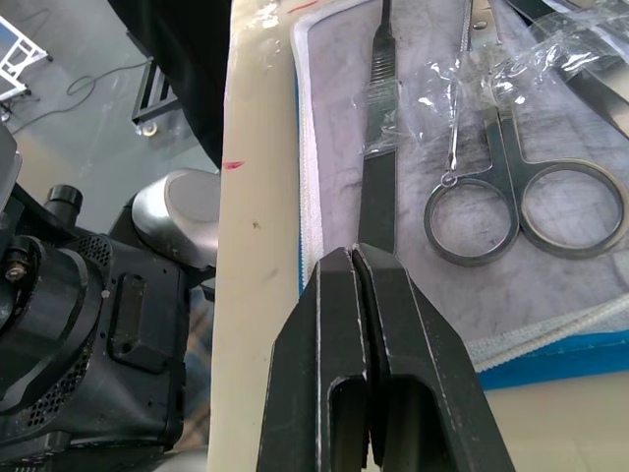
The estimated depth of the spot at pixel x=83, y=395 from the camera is 0.213m.
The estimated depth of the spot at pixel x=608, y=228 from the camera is 0.095m.
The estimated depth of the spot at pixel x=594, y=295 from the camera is 0.086m.
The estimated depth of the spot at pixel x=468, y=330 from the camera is 0.090m.
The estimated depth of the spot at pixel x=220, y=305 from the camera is 0.122m.
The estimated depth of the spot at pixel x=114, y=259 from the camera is 0.258m.
